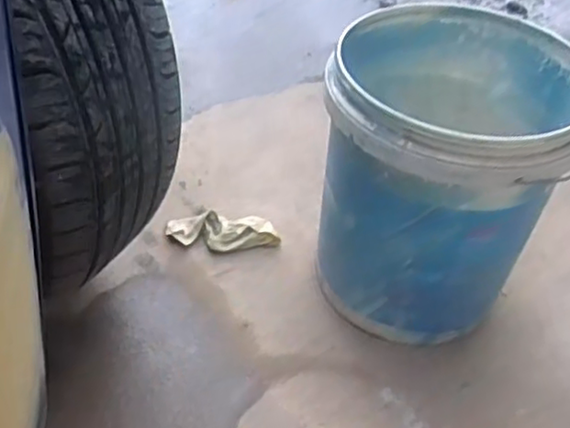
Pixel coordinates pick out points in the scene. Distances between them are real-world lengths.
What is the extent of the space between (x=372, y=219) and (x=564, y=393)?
365 mm

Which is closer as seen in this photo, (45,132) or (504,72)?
(45,132)

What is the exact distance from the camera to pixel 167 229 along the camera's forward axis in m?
1.073

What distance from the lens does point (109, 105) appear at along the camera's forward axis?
2.135ft

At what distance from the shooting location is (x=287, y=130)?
4.270 ft

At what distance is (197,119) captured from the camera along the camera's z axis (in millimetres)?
1293

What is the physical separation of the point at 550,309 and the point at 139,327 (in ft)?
1.939

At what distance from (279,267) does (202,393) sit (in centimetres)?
25.1

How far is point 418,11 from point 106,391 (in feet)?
2.049

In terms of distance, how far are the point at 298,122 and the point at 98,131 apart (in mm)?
710

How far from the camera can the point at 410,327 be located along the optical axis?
3.110 ft

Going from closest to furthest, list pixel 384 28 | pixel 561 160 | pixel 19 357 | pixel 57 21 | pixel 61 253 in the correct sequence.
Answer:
pixel 19 357, pixel 57 21, pixel 61 253, pixel 561 160, pixel 384 28

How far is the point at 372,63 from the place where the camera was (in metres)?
0.904

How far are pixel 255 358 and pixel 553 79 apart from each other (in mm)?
527

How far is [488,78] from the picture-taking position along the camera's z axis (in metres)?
0.971

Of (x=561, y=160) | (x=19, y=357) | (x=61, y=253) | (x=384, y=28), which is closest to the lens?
(x=19, y=357)

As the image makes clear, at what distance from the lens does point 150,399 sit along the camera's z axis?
2.798ft

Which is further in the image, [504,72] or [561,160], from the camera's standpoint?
[504,72]

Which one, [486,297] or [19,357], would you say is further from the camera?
[486,297]

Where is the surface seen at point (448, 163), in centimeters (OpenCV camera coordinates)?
(16.7, -5.2, 72.2)

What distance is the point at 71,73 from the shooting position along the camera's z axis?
1.978 ft

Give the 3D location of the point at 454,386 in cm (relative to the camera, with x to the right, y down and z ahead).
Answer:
(22.6, 22.9, 94.1)

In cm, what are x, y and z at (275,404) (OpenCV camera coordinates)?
(-1.2, 24.3, 88.8)
